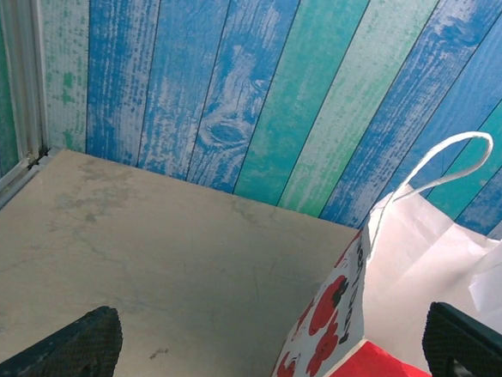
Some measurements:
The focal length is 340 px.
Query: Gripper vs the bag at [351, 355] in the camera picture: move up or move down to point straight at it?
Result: Shift down.
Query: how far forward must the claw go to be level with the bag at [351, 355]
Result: Approx. 5.0 centimetres.
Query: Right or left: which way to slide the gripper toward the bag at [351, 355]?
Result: Right, that's it.
